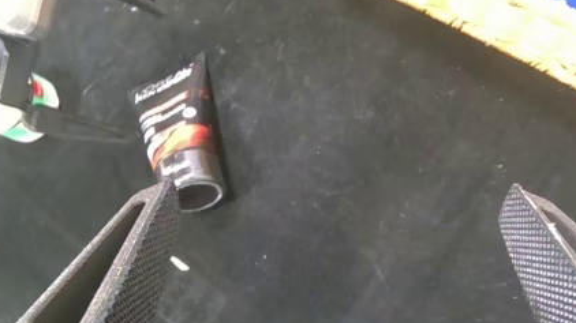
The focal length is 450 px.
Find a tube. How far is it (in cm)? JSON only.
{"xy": [180, 126], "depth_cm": 33.3}
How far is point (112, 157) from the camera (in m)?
0.38
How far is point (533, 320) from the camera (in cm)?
29.6
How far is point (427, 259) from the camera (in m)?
0.32
